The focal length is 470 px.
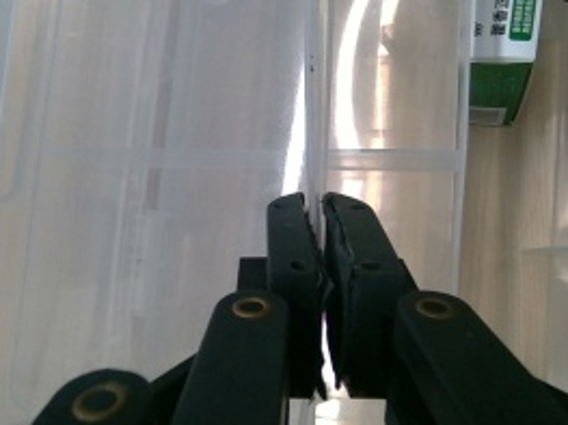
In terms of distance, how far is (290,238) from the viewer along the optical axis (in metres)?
0.095

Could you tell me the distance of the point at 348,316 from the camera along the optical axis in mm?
83

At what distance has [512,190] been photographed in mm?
267

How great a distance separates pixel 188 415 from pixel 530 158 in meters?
0.264

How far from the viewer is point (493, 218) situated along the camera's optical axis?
26.9 cm

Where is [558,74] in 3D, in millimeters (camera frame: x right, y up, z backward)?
(153, 77, -264)

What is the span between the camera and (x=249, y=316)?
7.3 centimetres

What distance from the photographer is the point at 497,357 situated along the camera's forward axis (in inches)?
2.48

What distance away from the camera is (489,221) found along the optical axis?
0.269 meters

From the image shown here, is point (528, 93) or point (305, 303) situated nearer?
point (305, 303)

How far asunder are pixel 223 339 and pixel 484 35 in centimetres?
17.2

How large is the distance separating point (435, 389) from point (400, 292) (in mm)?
22

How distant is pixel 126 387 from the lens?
0.192 feet

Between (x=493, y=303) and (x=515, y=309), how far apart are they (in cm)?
1.1

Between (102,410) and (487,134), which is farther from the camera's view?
(487,134)

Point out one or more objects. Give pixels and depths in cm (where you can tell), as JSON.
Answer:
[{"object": "carton", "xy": [502, 35], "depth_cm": 18.4}, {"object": "box", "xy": [134, 165]}]

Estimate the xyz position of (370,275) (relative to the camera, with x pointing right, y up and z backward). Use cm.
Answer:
(1.5, -1.1, -8.0)
